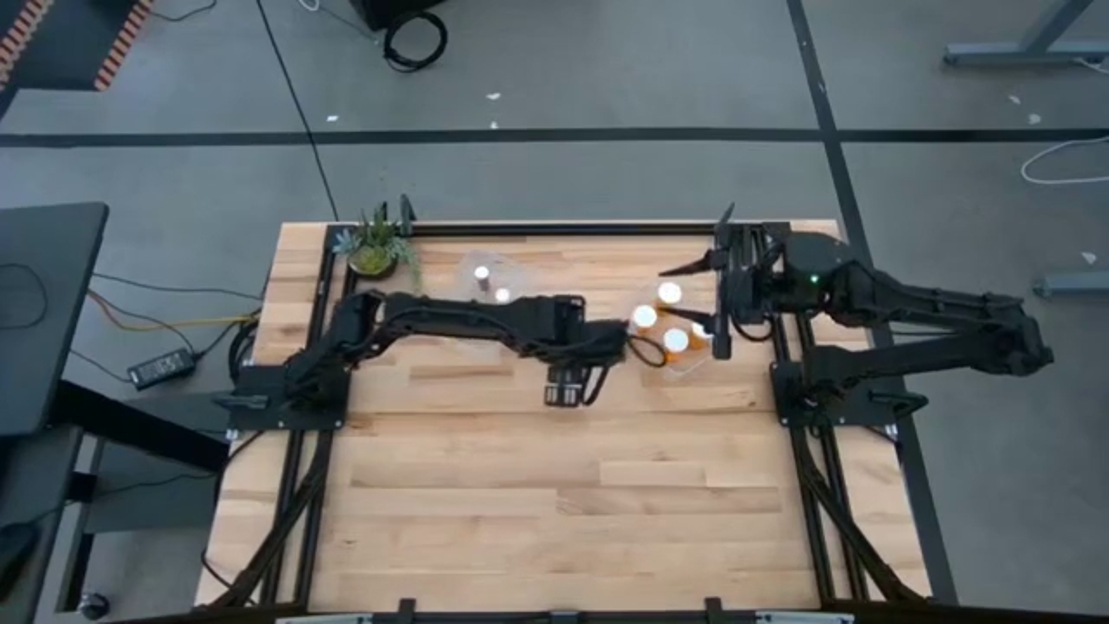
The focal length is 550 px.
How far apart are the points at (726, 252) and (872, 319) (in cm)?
20.0
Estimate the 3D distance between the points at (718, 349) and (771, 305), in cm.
8.9
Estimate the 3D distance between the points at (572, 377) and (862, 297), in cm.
42.7
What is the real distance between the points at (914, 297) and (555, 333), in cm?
45.8
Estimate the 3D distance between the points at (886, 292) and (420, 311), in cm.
58.9
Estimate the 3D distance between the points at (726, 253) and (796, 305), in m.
0.11
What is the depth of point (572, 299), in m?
0.90
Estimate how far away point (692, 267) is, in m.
0.75
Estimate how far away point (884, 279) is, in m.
0.70
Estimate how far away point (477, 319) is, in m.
0.71
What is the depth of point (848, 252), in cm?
63.9
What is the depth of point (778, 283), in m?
0.71
